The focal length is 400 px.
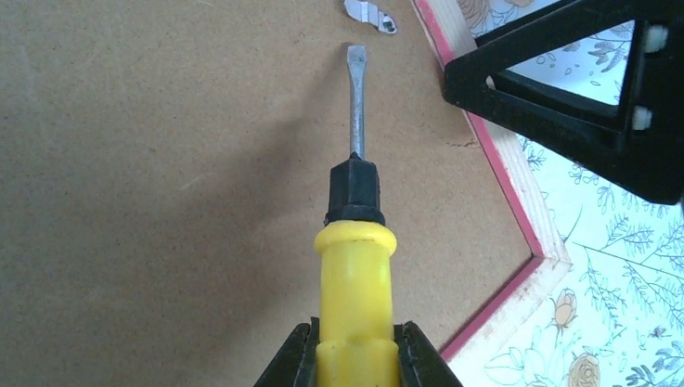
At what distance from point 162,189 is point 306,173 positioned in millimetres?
42

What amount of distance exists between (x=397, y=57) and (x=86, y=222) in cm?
11.0

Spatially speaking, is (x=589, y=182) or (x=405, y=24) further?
(x=589, y=182)

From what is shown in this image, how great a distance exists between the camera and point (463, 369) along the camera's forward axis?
160 millimetres

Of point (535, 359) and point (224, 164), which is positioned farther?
point (535, 359)

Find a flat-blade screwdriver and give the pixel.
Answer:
(354,257)

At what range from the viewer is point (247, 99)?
0.390 feet

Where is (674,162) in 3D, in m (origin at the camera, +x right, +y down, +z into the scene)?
(0.090, -0.008, 0.106)

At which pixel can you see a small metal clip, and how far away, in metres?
[369, 13], 0.139 metres

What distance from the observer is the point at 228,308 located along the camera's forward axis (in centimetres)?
11.4

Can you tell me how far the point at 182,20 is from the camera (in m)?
0.112

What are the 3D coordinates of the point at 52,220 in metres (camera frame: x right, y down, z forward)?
(-0.069, 0.006, 0.097)

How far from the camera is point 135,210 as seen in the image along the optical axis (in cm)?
10.4

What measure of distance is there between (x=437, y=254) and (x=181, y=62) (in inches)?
4.22

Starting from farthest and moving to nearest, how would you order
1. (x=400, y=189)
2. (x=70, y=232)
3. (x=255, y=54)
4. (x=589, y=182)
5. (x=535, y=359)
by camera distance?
1. (x=589, y=182)
2. (x=535, y=359)
3. (x=400, y=189)
4. (x=255, y=54)
5. (x=70, y=232)

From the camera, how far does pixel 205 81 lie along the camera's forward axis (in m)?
0.114

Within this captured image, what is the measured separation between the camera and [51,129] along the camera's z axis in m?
0.097

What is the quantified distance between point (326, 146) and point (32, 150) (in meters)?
0.076

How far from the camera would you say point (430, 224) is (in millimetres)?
149
